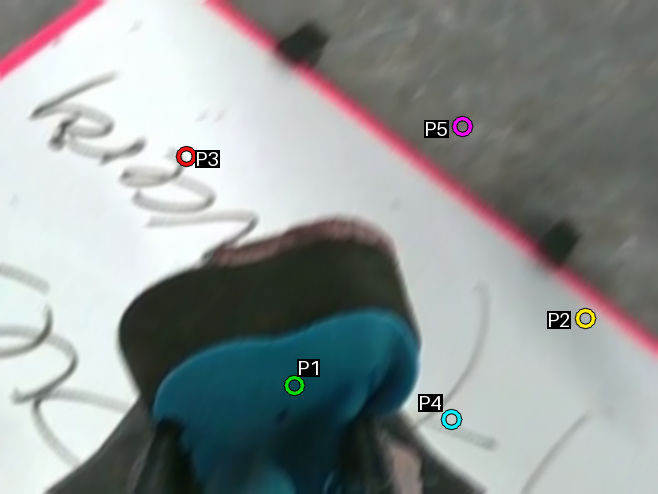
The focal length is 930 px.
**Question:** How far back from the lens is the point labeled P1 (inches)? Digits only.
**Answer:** 5.0

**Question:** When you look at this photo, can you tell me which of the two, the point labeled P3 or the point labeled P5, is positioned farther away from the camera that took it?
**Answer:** point labeled P5

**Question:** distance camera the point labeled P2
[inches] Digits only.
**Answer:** 17.3

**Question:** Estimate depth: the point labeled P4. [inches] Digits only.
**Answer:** 14.7

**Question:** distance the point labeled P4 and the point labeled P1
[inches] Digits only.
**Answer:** 10.1

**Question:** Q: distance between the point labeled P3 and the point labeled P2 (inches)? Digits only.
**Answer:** 7.8

